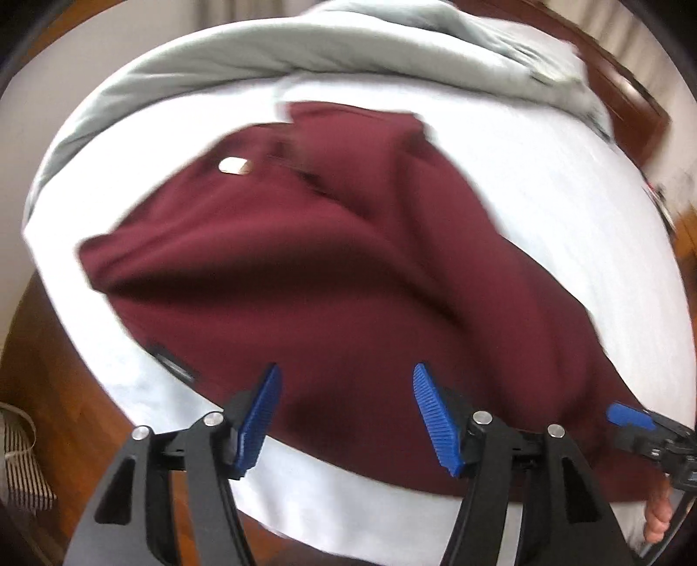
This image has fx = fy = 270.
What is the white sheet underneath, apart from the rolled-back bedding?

A dark red cloth

Which would the camera see as farther away: point (511, 337) or the white bed sheet located at (566, 183)?

The white bed sheet located at (566, 183)

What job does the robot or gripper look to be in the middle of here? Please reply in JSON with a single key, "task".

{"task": "handling or folding a dark red cloth item on a bed"}

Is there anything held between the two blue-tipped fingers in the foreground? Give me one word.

Nothing

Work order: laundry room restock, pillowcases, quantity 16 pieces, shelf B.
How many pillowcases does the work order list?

16 pieces

